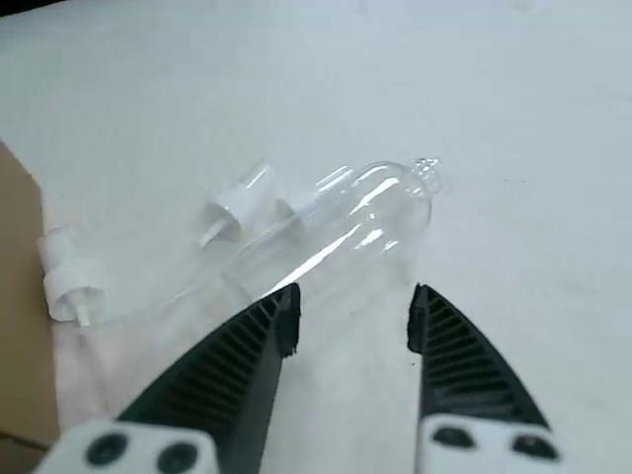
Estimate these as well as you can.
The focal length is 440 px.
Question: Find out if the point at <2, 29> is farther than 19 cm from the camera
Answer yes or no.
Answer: yes

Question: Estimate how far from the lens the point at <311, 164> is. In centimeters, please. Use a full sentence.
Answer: From the viewpoint of this photo, the point at <311, 164> is 25.8 cm away.

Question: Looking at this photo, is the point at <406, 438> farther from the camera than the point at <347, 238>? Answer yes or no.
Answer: no

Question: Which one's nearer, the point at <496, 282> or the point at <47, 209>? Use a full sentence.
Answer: Looking at the point at <496, 282> and the point at <47, 209>, what sits nearer the lens is the point at <496, 282>.

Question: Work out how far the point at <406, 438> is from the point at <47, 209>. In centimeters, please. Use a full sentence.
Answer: Taking depth into account, the point at <406, 438> and the point at <47, 209> are 22.5 cm apart.

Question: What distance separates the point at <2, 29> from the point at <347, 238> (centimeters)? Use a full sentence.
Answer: The distance separating the point at <2, 29> and the point at <347, 238> is roughly 35.7 cm.

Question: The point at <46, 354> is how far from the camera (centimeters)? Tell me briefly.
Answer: The point at <46, 354> is at a depth of 19.8 cm.

